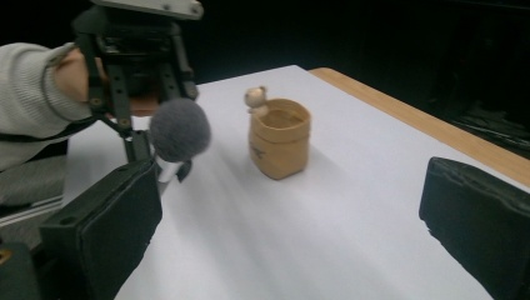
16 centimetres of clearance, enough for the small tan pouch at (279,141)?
Yep.

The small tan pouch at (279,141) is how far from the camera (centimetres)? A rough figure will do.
31 centimetres.

